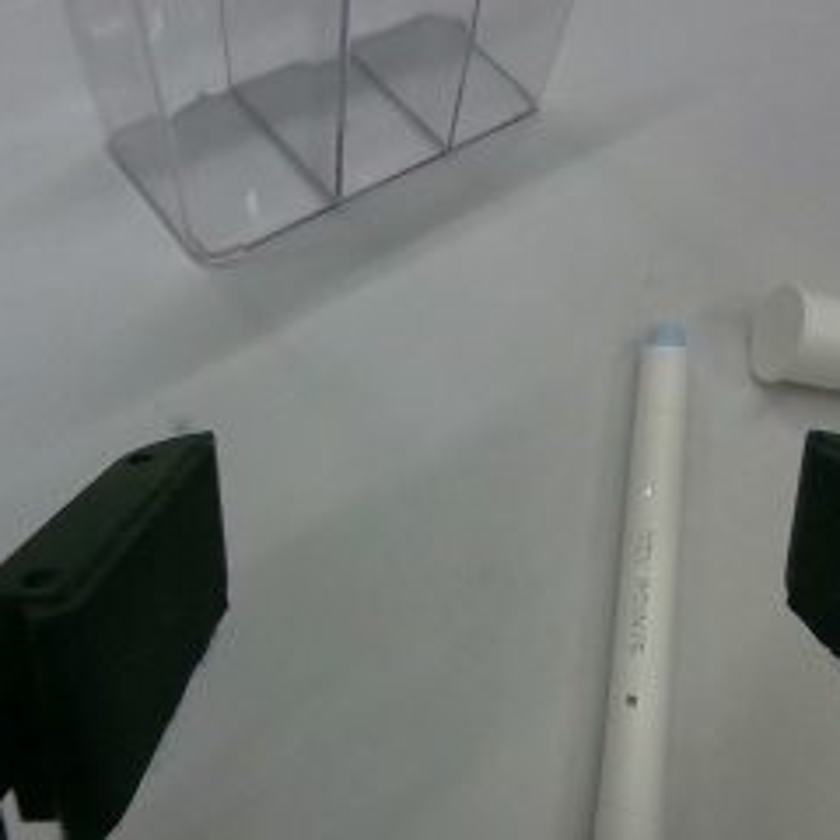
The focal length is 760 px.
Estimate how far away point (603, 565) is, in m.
0.18
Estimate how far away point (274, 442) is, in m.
0.18
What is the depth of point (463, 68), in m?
0.20
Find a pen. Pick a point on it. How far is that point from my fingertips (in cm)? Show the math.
Where the fingertips would meet: pixel (512, 470), depth ≈ 11.4 cm
Pen: pixel (642, 579), depth ≈ 16.8 cm
Ahead = object depth - fingertip depth = 16.8 - 11.4 = 5.4 cm
Right of the fingertips ≈ 3.3 cm
Down from the fingertips ≈ 2.8 cm
Distance = √(ahead² + right² + down²) = √(5.4² + 3.3² + 2.8²) = 6.9 cm
